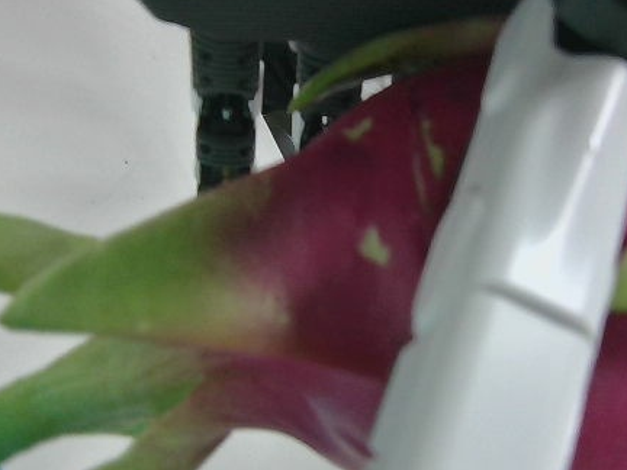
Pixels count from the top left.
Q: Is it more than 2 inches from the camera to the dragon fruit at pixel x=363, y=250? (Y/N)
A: Y.
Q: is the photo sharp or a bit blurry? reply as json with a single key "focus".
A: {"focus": "a bit blurry"}
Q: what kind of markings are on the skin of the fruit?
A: it has a few small yellow-green patches on its skin.
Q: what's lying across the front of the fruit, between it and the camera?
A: a white gripper finger
